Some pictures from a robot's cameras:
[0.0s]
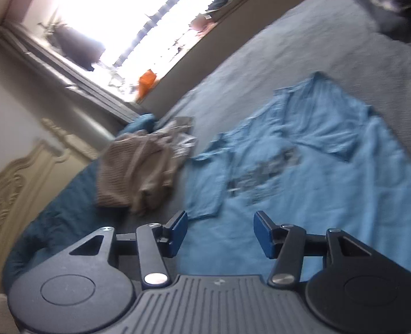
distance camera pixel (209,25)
Roughly 170 centimeters
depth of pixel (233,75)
Roughly 88 centimeters
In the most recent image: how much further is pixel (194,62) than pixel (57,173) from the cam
Roughly 37 centimeters
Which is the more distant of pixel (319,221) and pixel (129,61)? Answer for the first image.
Pixel (129,61)
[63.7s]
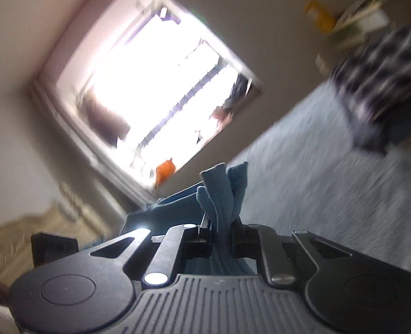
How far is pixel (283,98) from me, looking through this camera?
Roughly 172 centimeters
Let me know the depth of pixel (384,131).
Roughly 24 centimeters
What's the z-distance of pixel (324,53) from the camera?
Roughly 151 centimeters
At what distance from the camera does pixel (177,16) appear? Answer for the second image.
Roughly 196 centimeters
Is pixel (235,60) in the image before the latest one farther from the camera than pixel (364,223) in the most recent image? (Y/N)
Y
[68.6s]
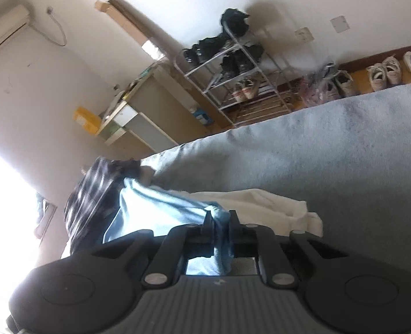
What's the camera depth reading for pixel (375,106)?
Roughly 23 centimeters
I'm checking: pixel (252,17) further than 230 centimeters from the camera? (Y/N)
N
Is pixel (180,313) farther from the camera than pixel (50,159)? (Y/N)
N
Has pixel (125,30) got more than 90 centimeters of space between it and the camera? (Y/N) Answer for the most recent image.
Y
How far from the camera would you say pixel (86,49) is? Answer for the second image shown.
Roughly 189 centimeters
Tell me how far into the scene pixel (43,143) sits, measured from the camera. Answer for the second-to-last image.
Roughly 181 centimeters
